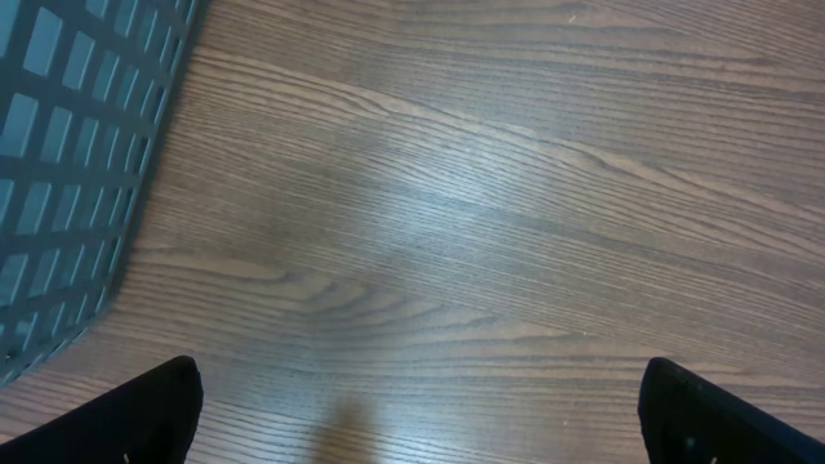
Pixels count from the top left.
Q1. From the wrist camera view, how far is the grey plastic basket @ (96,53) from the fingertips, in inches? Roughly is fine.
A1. That's about 9in.

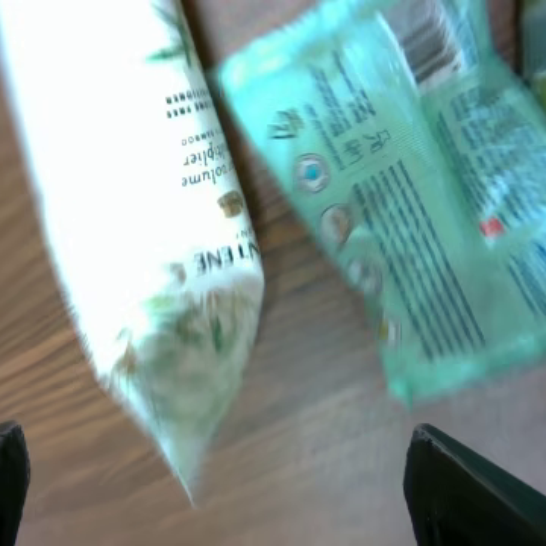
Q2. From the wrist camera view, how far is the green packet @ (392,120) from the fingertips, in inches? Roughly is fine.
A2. That's about 4in.

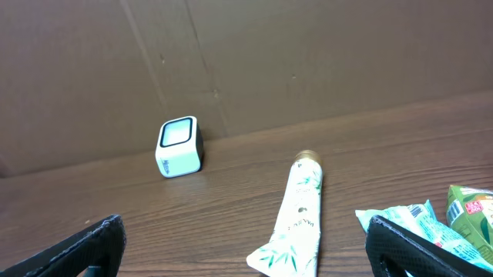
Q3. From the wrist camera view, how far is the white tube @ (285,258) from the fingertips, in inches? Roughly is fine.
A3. That's about 8in.

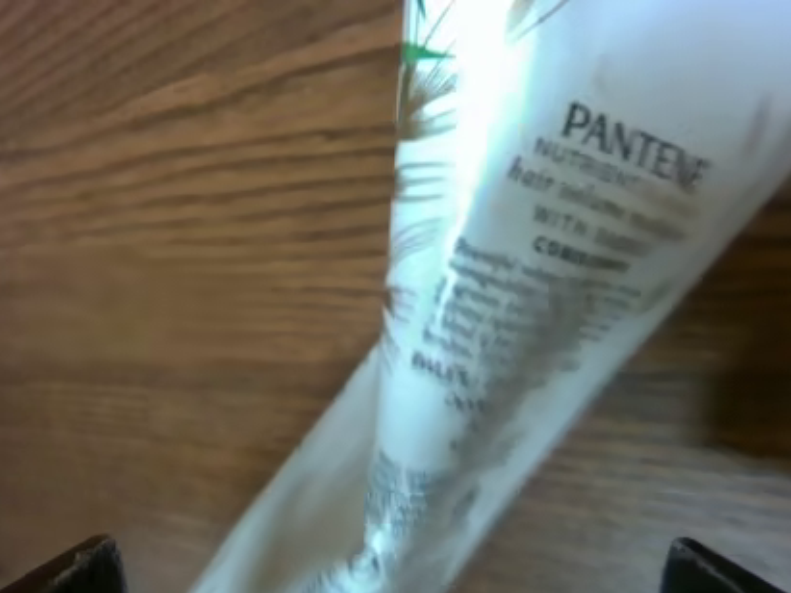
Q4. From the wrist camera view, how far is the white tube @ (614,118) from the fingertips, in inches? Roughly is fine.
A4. That's about 3in.

